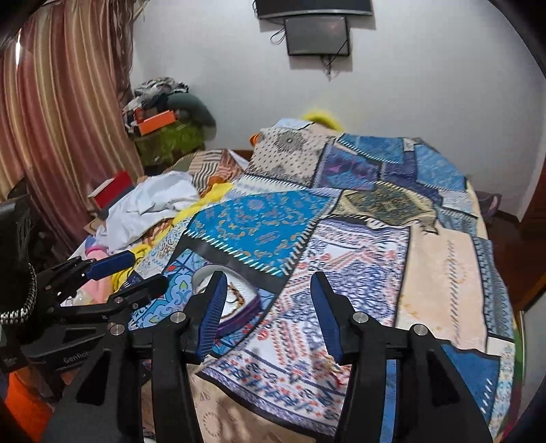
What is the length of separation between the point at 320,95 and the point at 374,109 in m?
0.373

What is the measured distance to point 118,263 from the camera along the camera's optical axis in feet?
0.560

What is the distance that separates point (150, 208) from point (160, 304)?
0.542 meters

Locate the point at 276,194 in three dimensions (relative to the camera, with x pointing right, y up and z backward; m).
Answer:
(0.023, 0.069, -0.464)

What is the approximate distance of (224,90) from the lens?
54.21 inches

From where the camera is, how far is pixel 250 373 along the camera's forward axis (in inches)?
6.35

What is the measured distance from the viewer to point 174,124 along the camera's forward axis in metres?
1.352

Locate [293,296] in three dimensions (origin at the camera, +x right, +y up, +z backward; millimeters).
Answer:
(37, -96, -273)

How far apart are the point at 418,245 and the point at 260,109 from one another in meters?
1.476

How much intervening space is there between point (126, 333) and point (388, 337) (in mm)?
103

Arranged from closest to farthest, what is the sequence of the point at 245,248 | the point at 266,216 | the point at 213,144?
the point at 245,248, the point at 266,216, the point at 213,144

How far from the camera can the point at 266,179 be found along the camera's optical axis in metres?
0.622

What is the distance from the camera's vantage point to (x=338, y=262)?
0.296 meters

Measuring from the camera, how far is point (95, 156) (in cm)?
124.0

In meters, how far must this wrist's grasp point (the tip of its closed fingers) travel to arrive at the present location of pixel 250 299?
0.135

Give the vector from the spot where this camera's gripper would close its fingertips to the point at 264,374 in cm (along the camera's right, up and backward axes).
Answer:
(-0.3, -10.2, -3.2)

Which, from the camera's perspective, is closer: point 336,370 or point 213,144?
point 336,370

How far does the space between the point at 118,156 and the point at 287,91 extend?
1428 mm

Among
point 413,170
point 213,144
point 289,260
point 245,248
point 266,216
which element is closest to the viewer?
point 289,260

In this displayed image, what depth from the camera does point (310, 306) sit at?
22.2 centimetres

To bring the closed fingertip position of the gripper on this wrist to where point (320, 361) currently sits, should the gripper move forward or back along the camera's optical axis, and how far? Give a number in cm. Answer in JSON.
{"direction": "forward", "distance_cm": 4.1}

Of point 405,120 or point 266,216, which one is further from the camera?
point 405,120

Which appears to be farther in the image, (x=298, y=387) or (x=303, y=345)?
(x=303, y=345)

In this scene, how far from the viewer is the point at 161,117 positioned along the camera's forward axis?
122.9 cm

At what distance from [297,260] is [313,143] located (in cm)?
45.2

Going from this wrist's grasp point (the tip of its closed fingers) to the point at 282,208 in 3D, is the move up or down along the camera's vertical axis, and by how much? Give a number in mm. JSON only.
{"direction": "up", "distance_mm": 72}

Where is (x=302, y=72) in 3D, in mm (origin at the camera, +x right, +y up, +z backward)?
(239, 1012, -1113)
